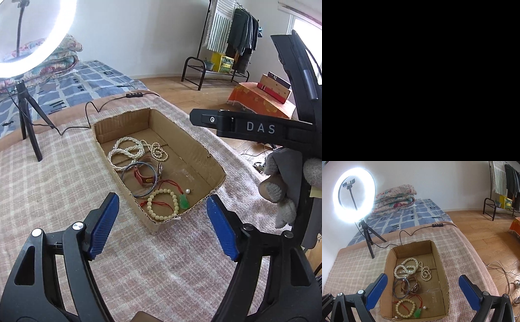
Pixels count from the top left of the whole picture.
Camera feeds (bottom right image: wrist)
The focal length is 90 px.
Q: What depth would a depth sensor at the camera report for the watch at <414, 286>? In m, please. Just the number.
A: 0.224
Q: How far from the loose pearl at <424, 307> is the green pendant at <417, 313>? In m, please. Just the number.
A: 0.028
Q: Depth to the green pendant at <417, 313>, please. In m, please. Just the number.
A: 0.170
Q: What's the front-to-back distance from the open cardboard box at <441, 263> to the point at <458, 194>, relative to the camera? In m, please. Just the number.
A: 1.165
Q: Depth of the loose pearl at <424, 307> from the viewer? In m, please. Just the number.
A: 0.185
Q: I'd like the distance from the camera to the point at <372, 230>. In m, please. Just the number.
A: 0.417
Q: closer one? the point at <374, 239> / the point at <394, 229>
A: point at <374, 239>
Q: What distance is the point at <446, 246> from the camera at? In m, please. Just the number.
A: 0.370
